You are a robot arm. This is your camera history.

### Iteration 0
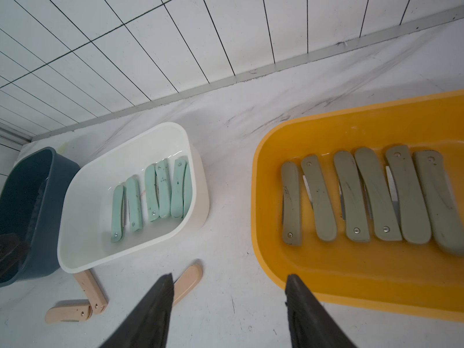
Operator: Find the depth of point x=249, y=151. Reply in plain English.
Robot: The distance between the lens and point x=249, y=151 is 30.0 centimeters.

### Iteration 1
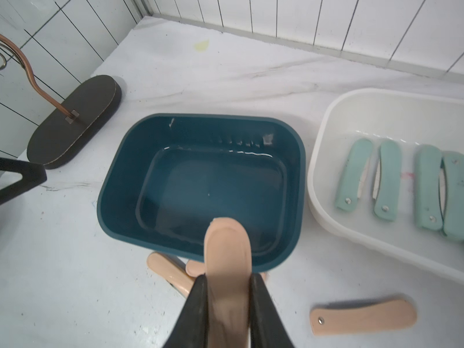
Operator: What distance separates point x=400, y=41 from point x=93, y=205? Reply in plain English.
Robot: Measured point to point, point x=400, y=41 and point x=93, y=205 are 54.8 centimeters apart.
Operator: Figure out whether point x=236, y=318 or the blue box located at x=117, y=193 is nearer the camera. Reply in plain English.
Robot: Checking the blue box located at x=117, y=193 against point x=236, y=318, the one with less depth is point x=236, y=318.
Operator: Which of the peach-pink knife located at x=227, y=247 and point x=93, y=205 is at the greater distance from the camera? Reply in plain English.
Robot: In this photo, of the peach-pink knife located at x=227, y=247 and point x=93, y=205, the more distant one is point x=93, y=205.
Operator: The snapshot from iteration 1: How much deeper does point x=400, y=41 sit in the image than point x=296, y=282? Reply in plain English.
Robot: Along the optical axis, point x=400, y=41 lies beyond point x=296, y=282 by 8.3 centimeters.
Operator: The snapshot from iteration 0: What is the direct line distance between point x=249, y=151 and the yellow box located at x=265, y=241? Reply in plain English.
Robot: Taking depth into account, point x=249, y=151 and the yellow box located at x=265, y=241 are 13.6 centimeters apart.
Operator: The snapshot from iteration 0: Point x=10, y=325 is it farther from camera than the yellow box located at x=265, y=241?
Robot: yep
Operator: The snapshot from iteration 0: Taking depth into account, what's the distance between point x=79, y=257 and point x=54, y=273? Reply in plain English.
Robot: Point x=79, y=257 and point x=54, y=273 are 12.2 centimeters apart.
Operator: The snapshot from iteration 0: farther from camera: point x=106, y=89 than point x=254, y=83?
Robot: yep
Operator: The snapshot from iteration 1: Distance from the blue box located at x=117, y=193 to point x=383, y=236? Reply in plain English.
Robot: The real-world distance between point x=383, y=236 and the blue box located at x=117, y=193 is approximately 33.0 centimeters.
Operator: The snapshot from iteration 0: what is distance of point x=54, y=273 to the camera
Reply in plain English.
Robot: The depth at point x=54, y=273 is 36.3 centimeters.
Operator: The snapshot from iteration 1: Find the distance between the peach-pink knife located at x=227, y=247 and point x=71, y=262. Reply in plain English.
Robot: A string stretched from the peach-pink knife located at x=227, y=247 to point x=71, y=262 would measure 32.2 centimeters.
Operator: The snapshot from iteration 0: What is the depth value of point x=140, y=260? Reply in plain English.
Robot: The photo places point x=140, y=260 at a depth of 30.4 centimeters.
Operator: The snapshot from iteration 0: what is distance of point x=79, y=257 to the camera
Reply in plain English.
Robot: The camera is separated from point x=79, y=257 by 30.5 centimeters.
